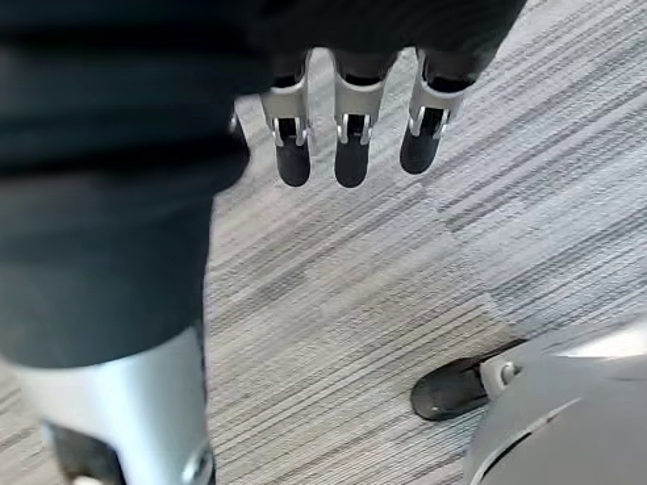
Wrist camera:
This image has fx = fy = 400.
Measured from the camera, the spot at pixel column 345, row 44 is eight centimetres away.
The estimated distance from the spot at pixel column 437, row 95 to the spot at pixel column 454, row 465 is fifty-three centimetres.
The direct distance between the spot at pixel column 480, row 312 and the spot at pixel column 370, row 334 works out to fifteen centimetres.
The range from the camera to the spot at pixel column 253, row 394 is fifty-nine centimetres.
The distance separating the spot at pixel column 345, row 44 and the spot at pixel column 145, row 16 is roughly four centimetres.
The nearer to the camera, of the spot at pixel column 370, row 334 and the spot at pixel column 145, row 16, is the spot at pixel column 145, row 16.
Looking through the camera, the spot at pixel column 454, row 465 is about fifty-one centimetres away.
